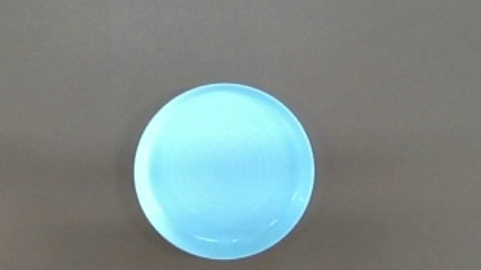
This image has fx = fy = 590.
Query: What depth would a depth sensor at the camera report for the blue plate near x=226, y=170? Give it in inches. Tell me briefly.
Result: Close to 24.2 inches.
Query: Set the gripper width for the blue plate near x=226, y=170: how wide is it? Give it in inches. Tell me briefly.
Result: About 7.3 inches.
